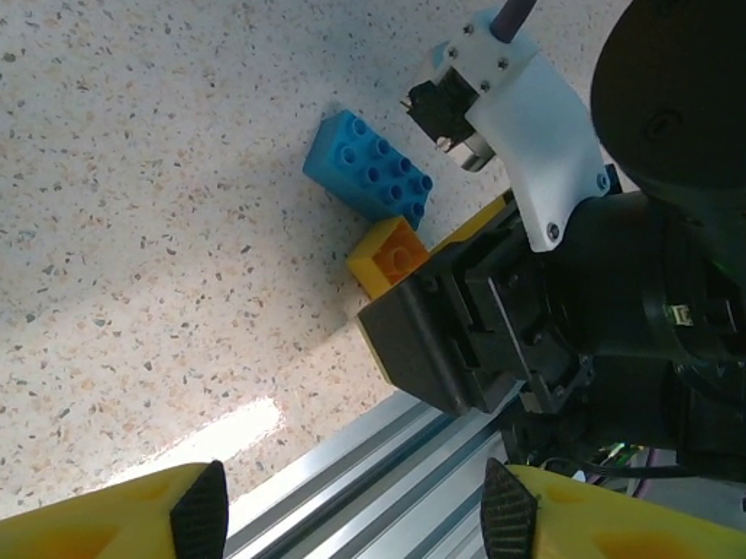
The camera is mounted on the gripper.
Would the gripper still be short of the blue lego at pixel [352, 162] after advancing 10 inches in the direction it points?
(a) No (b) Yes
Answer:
a
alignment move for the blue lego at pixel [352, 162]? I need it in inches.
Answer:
Left by 0.1 inches, then up by 0.2 inches
